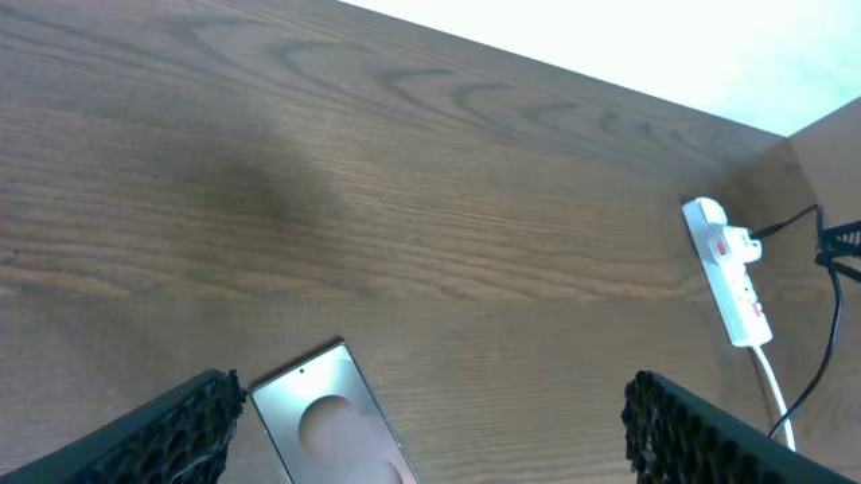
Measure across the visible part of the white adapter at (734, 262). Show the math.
Physical span ≈ 20.0 cm
Edges: (710, 199), (764, 342)
Apparent span = sqrt((764 - 710)^2 + (342 - 199)^2) = 153 px
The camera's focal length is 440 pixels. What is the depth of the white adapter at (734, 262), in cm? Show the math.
Distance = focal length * physical span / apparent span = 440 * 20.0 / 153 = 57.5 cm
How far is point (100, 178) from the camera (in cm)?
31.8
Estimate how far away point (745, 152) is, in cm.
79.5
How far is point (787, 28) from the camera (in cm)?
62.4
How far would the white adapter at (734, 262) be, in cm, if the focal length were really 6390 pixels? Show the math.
Distance = focal length * physical span / apparent span = 6390 * 20.0 / 153 = 835.3 cm
